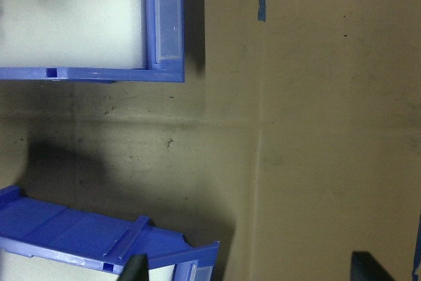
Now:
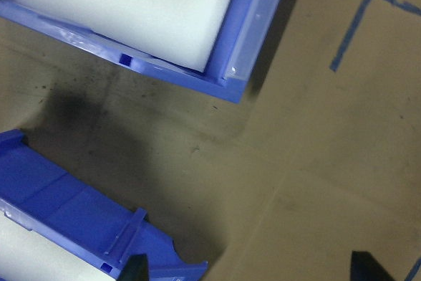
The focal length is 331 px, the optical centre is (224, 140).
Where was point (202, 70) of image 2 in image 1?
[142, 66]
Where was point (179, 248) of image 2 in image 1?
[193, 241]
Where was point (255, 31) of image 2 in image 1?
[168, 11]
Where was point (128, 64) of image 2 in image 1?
[56, 75]
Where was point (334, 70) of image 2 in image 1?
[264, 19]
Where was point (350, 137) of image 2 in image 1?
[305, 73]
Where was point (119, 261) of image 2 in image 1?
[119, 257]
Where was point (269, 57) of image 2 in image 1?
[200, 33]
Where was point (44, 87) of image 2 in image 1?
[21, 139]
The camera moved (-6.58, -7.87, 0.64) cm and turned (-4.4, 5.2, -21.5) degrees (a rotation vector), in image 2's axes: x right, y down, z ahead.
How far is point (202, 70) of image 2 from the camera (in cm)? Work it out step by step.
In image 1: (142, 66)
Lens distortion: small
With the camera's turn undone = (142, 66) rotated by (4.4, -5.2, 21.5) degrees = (147, 5)
Shift in y = 5 - 70 = -65 px
Pixels from centre = 5 - 140 = -135 px
Depth = (focal length * move down - pixels from centre * move ahead) / shift = (331 * (-7.87) - (-135) * 0.64) / (-65) = (-2604.97 - (-86.4)) / (-65) = -2518.57 / (-65) = 38.7 cm
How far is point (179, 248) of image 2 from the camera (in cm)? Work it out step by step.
In image 1: (193, 241)
Lens distortion: small
With the camera's turn undone = (193, 241) rotated by (4.4, -5.2, 21.5) degrees = (134, 192)
Shift in y = 192 - 248 = -56 px
Pixels from centre = 192 - 140 = 52 px
Depth = (focal length * move down - pixels from centre * move ahead) / shift = (331 * (-7.87) - 52 * 0.64) / (-56) = (-2604.97 - 33.28) / (-56) = -2638.25 / (-56) = 47.1 cm
